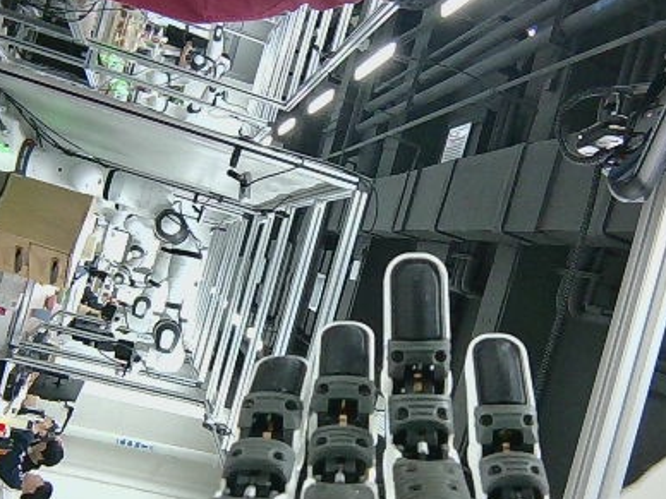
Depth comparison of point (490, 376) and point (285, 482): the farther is point (490, 376).
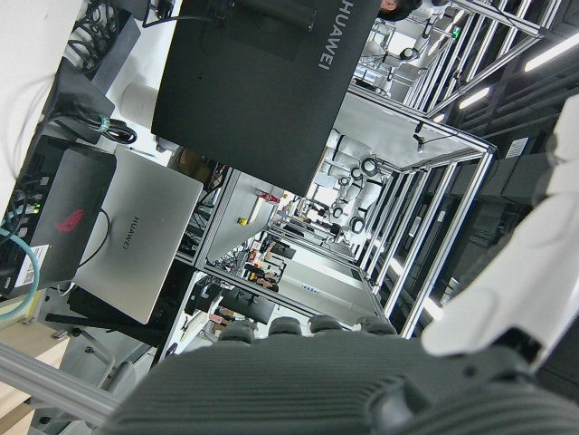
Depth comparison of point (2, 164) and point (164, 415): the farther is point (2, 164).
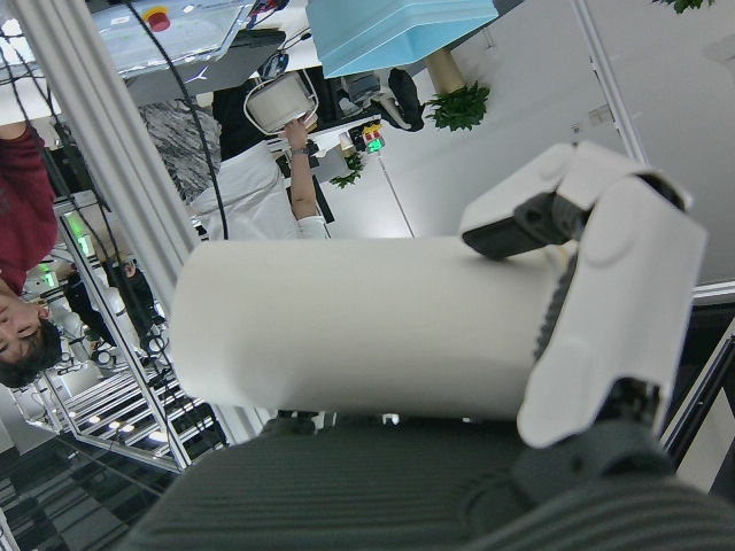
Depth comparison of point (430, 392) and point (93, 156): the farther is point (93, 156).
